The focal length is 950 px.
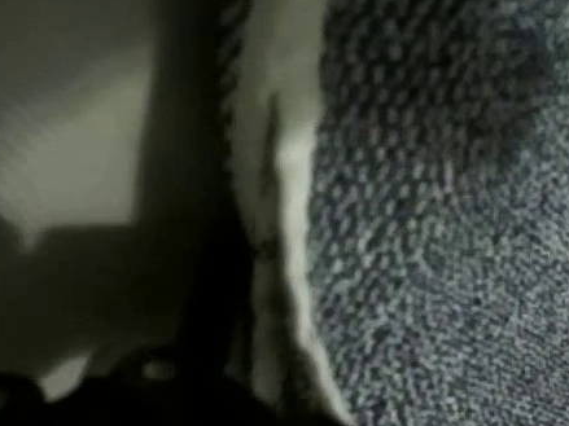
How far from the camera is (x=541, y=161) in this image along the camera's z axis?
0.186 meters

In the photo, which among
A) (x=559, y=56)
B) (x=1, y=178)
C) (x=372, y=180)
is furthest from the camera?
(x=559, y=56)

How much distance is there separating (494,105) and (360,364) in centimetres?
5.2

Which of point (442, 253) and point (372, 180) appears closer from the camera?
point (372, 180)

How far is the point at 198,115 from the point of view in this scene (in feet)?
0.450

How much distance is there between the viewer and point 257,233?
0.440ft

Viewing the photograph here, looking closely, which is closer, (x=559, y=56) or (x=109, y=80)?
(x=109, y=80)

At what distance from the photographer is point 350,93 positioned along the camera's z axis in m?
0.135

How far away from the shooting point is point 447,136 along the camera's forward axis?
0.158 meters

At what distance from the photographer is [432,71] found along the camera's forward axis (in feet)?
0.482

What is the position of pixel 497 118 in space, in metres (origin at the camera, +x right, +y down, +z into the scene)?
(0.038, -0.017, 0.166)

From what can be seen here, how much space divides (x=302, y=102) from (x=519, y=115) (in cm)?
6.2

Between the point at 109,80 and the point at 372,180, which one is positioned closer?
the point at 109,80

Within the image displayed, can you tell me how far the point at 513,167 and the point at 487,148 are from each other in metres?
0.012

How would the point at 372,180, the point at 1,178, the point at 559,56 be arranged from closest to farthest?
the point at 1,178, the point at 372,180, the point at 559,56

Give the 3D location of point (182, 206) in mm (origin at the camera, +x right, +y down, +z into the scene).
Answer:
(-15, -1, 145)

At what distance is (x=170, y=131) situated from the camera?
0.441 feet

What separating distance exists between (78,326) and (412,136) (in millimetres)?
59

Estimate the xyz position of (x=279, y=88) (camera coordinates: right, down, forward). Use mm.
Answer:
(-1, -16, 121)

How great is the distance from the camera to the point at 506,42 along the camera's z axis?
0.514ft

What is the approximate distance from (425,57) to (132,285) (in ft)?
0.185

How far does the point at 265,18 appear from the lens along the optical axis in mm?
116

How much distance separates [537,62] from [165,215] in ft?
0.237
